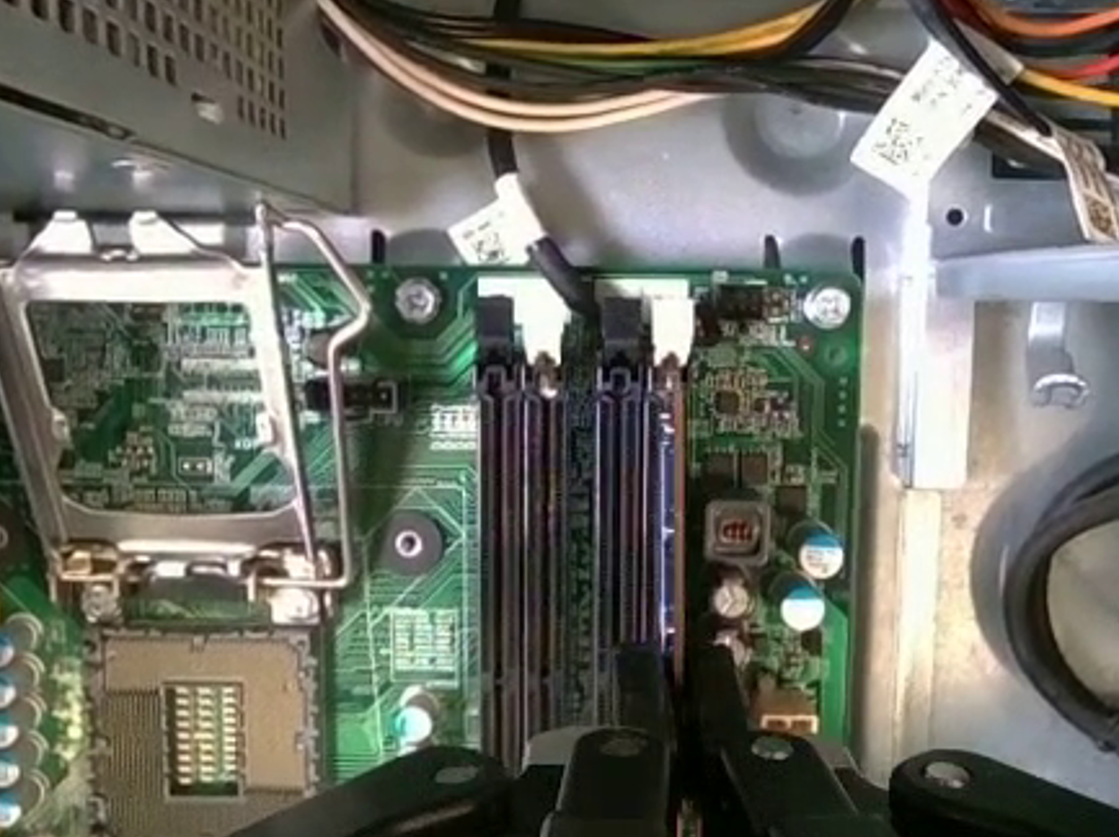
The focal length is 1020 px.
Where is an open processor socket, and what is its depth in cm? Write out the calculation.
Location: (189, 732)
Opposite edges: (99, 738), (313, 738)
Span in pixels = 313 - 99 = 214 px
True span: about 3.9 cm
Depth = focal length * true span / span in pixels = 1020 * 3.9 / 214 = 18.6 cm
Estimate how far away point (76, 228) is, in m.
0.150
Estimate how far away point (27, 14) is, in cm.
7.9
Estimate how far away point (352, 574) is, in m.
0.181
